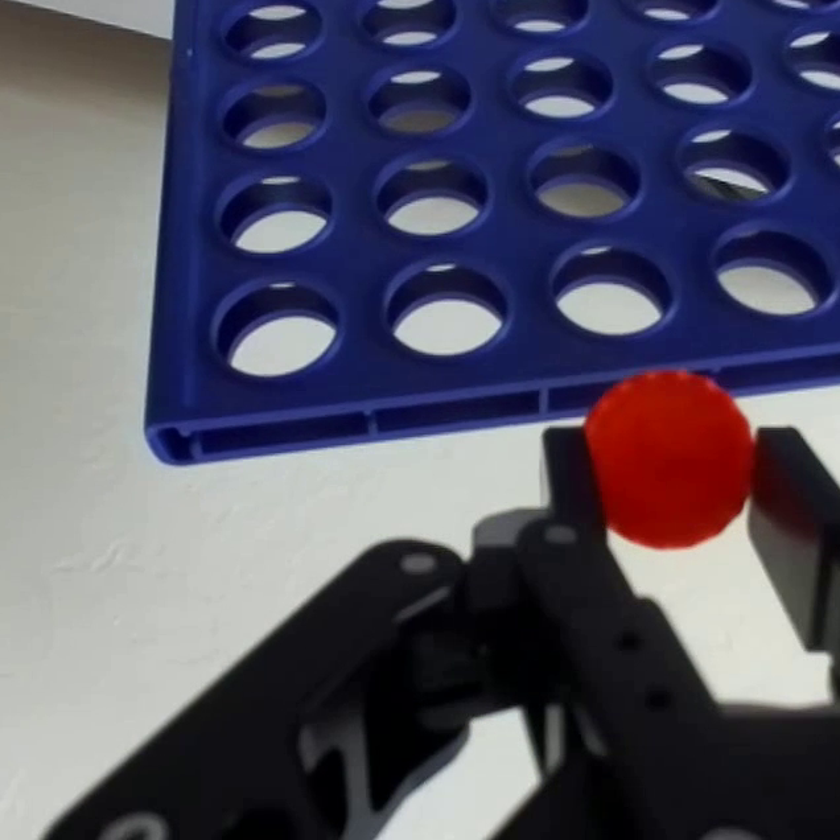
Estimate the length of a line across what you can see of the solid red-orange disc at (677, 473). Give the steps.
Real size: about 2.9 cm
Edge pixels: (653, 373), (695, 544)
Size in the image = sqrt((695 - 653)^2 + (544 - 373)^2) = 176 px
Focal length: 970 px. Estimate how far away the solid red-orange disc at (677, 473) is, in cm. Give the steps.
Depth = focal length * real size / size in the image = 970 * 2.9 / 176 = 16.0 cm
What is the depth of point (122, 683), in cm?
30.8
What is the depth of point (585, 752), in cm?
8.8
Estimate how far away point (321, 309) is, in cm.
19.7
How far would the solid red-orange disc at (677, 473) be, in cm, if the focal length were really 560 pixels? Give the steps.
Depth = focal length * real size / size in the image = 560 * 2.9 / 176 = 9.2 cm
